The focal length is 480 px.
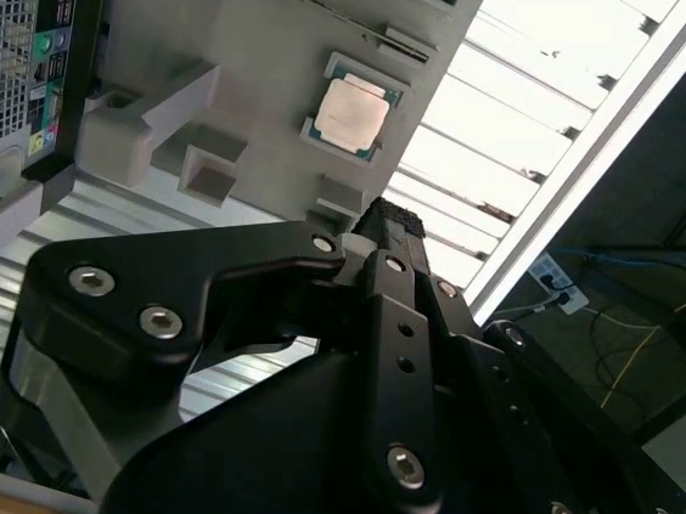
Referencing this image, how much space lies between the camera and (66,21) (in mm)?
305

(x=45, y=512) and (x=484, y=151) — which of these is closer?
(x=484, y=151)

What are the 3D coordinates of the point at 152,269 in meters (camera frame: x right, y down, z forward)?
(-0.032, 0.002, 0.083)

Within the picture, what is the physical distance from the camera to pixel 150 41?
1.069ft

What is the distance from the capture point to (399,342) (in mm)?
90

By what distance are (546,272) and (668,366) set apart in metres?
0.577

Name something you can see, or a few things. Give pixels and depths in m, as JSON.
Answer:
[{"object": "tray", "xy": [264, 74], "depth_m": 0.331}, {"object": "cpu", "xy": [350, 111], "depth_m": 0.326}]

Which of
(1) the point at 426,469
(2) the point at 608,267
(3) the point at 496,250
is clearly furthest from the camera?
(2) the point at 608,267

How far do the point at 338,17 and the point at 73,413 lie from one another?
29.7cm

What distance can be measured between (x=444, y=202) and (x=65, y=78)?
0.939 ft

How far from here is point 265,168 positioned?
1.209 feet

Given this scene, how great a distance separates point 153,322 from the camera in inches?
2.87

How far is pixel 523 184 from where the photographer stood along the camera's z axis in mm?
368

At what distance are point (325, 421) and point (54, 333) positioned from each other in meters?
0.042

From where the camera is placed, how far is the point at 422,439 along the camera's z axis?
70mm

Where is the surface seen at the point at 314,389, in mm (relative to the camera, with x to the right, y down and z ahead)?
(-5, 22, 81)

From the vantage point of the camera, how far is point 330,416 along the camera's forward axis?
7.8 centimetres

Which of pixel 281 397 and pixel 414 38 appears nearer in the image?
pixel 281 397
